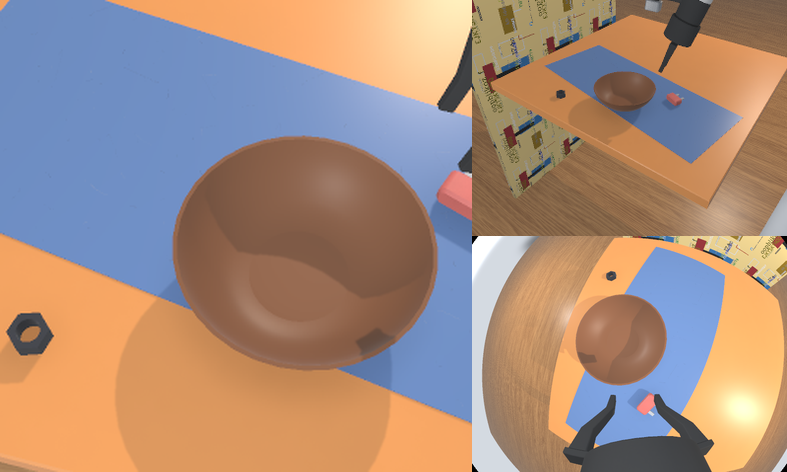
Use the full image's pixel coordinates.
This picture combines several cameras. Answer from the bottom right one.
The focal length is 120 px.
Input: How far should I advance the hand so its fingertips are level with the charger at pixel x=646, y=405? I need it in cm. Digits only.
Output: 7.1
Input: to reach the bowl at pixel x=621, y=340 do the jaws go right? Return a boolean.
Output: false
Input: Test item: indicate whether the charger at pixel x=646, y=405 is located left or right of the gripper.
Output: right
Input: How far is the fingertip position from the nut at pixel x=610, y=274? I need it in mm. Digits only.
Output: 320
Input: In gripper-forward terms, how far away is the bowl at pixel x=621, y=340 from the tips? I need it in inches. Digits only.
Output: 5.4
